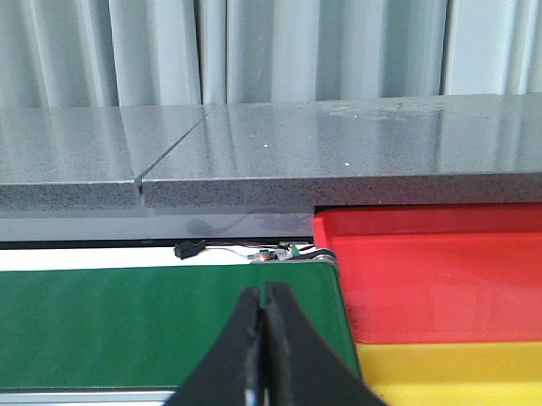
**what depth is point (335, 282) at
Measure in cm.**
38.8cm

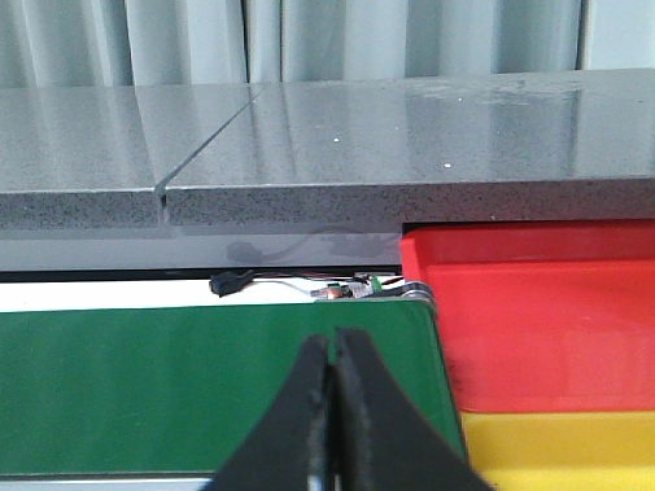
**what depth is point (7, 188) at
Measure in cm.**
60.0cm

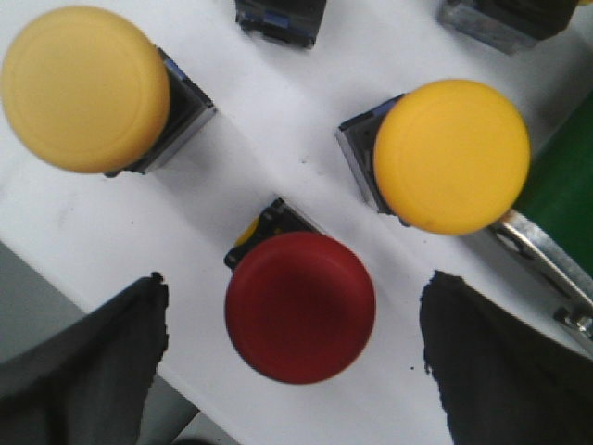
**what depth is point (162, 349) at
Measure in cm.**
12.4cm

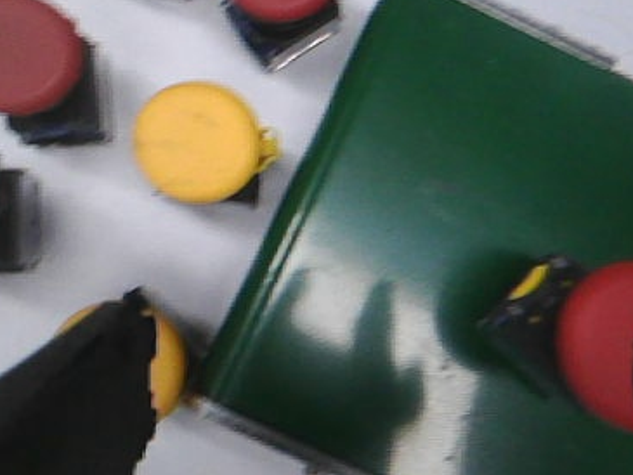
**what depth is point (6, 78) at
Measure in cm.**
25.4cm

